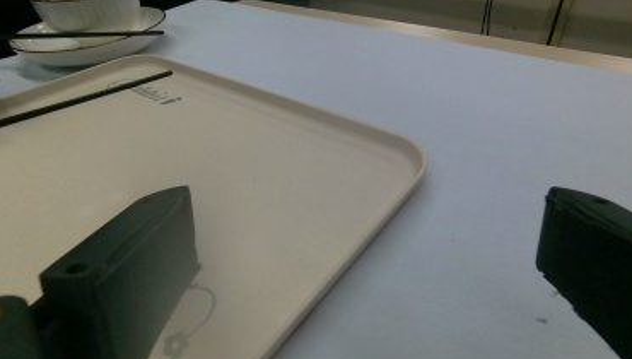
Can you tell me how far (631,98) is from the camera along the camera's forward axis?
0.30 meters

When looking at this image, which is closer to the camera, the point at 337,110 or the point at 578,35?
the point at 337,110

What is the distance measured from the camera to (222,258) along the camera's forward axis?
20.1 cm

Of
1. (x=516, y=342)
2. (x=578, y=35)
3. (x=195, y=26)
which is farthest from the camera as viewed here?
(x=578, y=35)

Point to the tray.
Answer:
(226, 168)

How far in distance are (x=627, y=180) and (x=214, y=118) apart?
0.993 feet

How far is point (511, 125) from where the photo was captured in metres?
0.28

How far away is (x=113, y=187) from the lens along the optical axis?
0.845 feet

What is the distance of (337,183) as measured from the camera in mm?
240

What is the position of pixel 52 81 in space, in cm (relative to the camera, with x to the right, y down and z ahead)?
(-28.9, -10.8, 41.6)

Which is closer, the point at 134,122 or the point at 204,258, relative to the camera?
the point at 204,258

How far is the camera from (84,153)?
29.4 cm

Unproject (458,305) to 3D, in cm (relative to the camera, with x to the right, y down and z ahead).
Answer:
(6.7, 5.9, 17.0)

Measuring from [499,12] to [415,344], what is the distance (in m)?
1.55

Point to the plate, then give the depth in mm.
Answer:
(72, 52), 407 mm

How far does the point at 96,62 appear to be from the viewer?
0.43 meters

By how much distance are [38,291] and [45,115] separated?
224mm

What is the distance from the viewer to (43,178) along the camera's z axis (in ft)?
0.89

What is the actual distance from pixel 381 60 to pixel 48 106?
33.0 cm
